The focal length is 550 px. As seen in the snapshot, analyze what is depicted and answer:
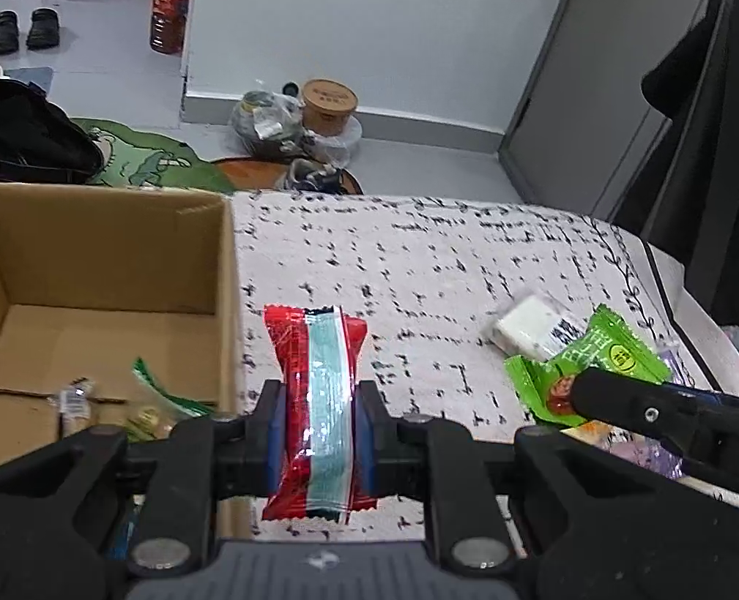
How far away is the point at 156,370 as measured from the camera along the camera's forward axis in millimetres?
306

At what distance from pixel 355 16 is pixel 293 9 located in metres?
0.154

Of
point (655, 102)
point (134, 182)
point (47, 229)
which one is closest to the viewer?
point (47, 229)

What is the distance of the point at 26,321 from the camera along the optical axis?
0.300 metres

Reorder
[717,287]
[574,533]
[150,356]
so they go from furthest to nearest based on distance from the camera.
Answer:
[717,287]
[150,356]
[574,533]

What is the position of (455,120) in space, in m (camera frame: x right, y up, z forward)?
(0.249, 0.504, 1.479)

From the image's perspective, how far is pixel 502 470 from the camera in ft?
0.314

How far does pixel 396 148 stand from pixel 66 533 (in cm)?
147.0

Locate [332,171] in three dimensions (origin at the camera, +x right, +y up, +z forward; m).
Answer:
(-0.070, 0.249, 1.041)

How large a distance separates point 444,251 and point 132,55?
1478mm

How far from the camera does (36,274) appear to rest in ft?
0.961

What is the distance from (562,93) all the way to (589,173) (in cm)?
24.1

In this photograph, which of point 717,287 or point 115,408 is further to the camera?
point 717,287

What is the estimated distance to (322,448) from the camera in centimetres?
12.7

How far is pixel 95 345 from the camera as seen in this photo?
30.5cm

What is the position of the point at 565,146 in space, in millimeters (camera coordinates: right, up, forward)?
(505, 380, 1289)

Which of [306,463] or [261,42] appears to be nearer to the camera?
[306,463]

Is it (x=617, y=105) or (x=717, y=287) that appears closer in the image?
(x=717, y=287)

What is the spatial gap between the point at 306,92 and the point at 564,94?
65.8cm

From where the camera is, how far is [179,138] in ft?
4.053

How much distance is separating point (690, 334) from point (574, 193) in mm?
902

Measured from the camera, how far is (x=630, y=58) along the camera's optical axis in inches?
40.80

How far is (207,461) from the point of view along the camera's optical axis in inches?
3.28
